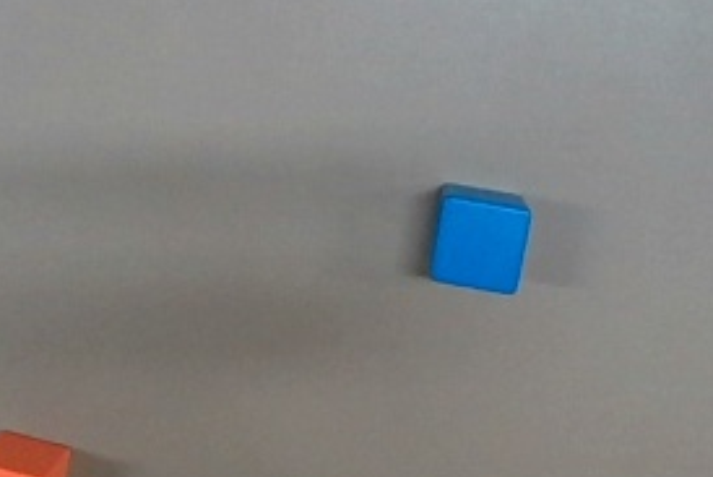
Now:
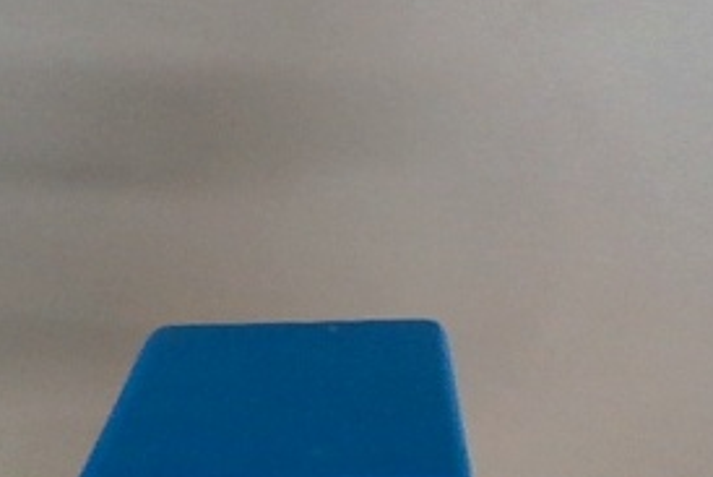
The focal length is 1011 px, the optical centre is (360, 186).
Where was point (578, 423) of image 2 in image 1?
[308, 414]
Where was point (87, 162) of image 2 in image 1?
out of view
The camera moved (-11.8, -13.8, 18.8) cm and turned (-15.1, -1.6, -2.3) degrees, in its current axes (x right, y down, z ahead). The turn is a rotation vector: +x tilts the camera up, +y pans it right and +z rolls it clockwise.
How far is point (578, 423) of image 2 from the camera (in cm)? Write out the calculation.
Match in image 1: (308, 414)
Lens distortion: small
Corrected for the turn = (308, 414) rotated by (15.1, 1.6, 2.3) degrees = (334, 142)
Shift in y = 142 - 423 = -281 px
Pixels from centre = 142 - 186 = -44 px
Depth = (focal length * move down - pixels from centre * move ahead) / shift = (1011 * (-13.8) - (-44) * 18.8) / (-281) = (-13951.8 - (-827.2)) / (-281) = -13124.6 / (-281) = 46.7 cm
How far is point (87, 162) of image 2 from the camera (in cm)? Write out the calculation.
Match in image 1: out of view, so can't triangulate
Estimated depth ≈ 43.5 cm
